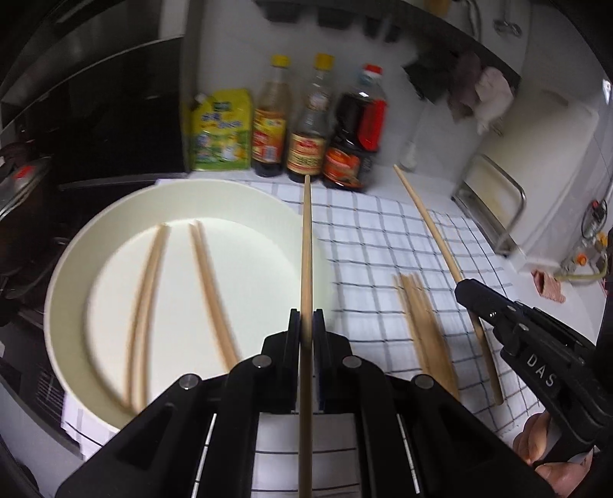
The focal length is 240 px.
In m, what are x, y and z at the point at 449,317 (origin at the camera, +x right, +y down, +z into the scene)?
(0.203, 0.084, 0.278)

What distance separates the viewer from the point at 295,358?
0.08 meters

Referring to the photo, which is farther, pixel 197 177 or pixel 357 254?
pixel 197 177

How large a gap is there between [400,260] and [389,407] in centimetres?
31.2

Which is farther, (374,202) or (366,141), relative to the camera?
(374,202)

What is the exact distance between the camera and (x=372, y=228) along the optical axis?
1.246 feet

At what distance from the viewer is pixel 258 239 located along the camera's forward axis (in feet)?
0.94

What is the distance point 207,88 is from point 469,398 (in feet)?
2.20

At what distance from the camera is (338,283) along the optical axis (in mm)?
291

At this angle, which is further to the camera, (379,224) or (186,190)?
(379,224)

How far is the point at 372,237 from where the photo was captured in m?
0.36

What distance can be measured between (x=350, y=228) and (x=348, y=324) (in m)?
0.17

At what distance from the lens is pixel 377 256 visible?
1.106 feet

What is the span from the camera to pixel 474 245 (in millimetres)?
391

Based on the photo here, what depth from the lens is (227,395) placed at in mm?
59

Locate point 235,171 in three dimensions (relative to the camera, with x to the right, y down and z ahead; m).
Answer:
(-0.145, -0.178, 0.449)

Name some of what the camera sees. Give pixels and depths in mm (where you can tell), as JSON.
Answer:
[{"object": "white bowl", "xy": [58, 290]}, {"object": "chopstick", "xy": [306, 245], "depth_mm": 156}]
